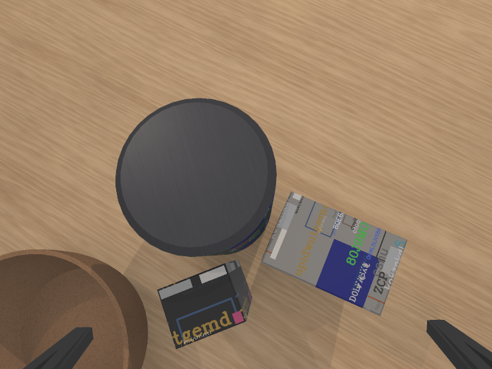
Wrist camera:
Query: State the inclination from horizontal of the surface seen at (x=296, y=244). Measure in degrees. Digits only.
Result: 0
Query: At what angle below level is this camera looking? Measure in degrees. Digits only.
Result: 79
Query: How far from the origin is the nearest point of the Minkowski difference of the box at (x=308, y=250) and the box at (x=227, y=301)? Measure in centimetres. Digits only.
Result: 1.6
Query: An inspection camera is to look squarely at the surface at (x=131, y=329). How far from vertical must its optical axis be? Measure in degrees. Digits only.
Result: 89
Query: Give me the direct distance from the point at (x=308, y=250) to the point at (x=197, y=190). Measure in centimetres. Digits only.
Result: 5.9
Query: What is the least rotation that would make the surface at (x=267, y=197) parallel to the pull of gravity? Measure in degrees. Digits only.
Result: 45
